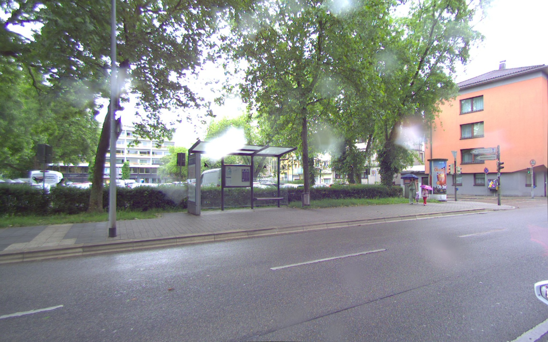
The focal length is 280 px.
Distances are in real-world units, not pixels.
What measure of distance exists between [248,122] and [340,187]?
29.3m

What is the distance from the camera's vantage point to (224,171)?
12.9 meters

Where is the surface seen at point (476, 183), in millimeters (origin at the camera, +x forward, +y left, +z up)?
(31210, -22281, -1130)

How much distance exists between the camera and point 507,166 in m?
28.7

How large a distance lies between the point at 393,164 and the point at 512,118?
17.4m

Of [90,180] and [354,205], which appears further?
[354,205]

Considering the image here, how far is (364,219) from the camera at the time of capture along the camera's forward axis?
35.0ft

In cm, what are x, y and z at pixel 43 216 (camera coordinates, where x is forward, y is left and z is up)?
(969, 801, -143)

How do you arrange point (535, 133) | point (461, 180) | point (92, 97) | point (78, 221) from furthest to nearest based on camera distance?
point (461, 180) → point (535, 133) → point (92, 97) → point (78, 221)

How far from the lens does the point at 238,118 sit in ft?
137

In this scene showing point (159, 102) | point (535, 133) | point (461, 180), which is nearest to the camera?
point (159, 102)

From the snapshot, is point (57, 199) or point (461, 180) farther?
point (461, 180)

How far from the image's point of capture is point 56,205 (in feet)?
36.8

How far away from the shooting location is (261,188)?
16120 mm

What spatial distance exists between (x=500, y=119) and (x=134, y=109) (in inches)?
1341

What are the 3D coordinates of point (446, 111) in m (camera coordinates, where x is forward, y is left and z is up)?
(33.61, -20.41, 7.11)

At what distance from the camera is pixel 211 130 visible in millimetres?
41251

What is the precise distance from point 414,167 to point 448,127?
6.38 meters

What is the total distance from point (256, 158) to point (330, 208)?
34.4 metres

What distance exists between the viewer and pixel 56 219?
8.93 metres

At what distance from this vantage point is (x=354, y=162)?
2524 cm

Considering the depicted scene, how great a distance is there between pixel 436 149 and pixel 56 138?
5914 centimetres

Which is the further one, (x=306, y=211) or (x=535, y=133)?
(x=535, y=133)
